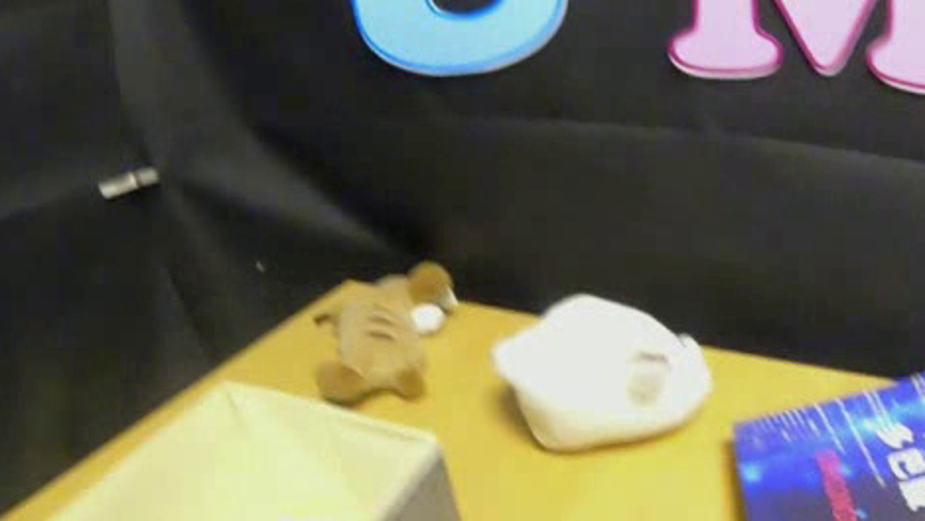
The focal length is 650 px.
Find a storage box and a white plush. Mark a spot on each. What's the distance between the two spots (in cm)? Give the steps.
Storage box: at (275, 494), depth ≈ 48.7 cm
White plush: at (608, 375), depth ≈ 53.5 cm
Offset across the image ≈ 29.5 cm
Depth offset = 53.5 − 48.7 = 4.8 cm
Distance = √(offset across the image² + depth offset²) = √(29.5² + 4.8²) = 29.9 cm
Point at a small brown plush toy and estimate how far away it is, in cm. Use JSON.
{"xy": [381, 356], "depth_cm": 68.5}
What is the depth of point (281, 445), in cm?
44.7
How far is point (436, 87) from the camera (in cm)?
77.4
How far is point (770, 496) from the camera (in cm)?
45.4
